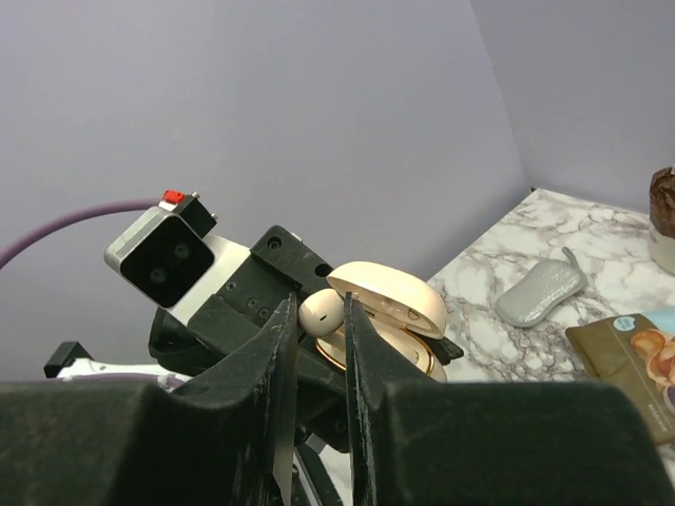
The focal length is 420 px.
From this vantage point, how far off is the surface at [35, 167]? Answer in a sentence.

The range from the camera to the surface at [35, 167] is 55.3 cm.

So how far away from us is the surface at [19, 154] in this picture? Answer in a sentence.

The surface at [19, 154] appears at a camera distance of 54.1 cm.

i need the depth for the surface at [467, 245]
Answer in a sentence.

The surface at [467, 245] has a depth from the camera of 94.2 cm.

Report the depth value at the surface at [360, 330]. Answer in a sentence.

From the viewpoint of this photo, the surface at [360, 330] is 11.2 cm away.

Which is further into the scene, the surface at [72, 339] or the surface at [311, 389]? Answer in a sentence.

Checking the surface at [72, 339] against the surface at [311, 389], the farther from the camera turns out to be the surface at [72, 339].

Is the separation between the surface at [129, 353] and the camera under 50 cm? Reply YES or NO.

NO

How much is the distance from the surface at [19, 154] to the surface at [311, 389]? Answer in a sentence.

The surface at [19, 154] and the surface at [311, 389] are 57.9 cm apart.

